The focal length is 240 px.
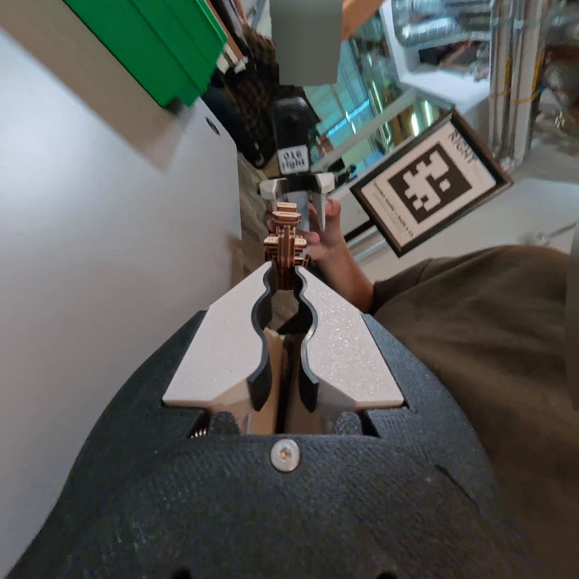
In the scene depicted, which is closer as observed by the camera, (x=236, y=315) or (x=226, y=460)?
(x=226, y=460)

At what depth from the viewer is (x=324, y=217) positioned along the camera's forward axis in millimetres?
255

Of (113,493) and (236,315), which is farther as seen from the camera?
(236,315)

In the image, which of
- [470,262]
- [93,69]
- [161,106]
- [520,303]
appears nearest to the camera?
[93,69]

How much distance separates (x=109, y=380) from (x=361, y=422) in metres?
0.108

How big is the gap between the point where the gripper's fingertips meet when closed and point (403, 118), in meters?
4.845

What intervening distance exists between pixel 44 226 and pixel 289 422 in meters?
0.238

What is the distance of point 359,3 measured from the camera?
193.5 cm

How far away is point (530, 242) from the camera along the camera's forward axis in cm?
214.8

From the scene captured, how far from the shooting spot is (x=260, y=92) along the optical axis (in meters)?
1.617

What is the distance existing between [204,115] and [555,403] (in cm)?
59.1

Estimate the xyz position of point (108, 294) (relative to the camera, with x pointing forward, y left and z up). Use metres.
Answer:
(0.126, 0.094, -0.003)

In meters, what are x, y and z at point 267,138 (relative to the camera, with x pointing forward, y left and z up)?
(1.866, 0.170, 1.159)

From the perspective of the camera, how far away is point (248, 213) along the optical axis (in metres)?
2.625

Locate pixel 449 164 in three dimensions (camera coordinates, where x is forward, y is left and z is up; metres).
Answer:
(0.629, -0.414, 0.323)

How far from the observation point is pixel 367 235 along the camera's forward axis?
3.004 meters

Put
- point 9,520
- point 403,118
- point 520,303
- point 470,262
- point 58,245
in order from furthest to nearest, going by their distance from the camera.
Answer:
point 403,118, point 470,262, point 520,303, point 58,245, point 9,520

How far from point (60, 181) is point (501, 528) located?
0.214 m

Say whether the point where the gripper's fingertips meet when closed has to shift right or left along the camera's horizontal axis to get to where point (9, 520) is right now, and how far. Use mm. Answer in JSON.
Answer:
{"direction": "left", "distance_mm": 79}

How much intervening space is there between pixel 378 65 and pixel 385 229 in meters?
5.553

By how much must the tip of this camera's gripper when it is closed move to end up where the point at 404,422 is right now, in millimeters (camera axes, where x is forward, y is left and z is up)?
(-93, -28, -47)

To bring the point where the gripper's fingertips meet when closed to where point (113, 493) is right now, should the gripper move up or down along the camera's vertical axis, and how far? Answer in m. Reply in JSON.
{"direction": "down", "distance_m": 0.052}

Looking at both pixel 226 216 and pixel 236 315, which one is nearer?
pixel 236 315

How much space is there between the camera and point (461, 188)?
2.057 feet

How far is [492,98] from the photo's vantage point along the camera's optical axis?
2.214 meters

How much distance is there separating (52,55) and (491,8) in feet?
10.285

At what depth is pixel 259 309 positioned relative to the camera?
9.8 centimetres
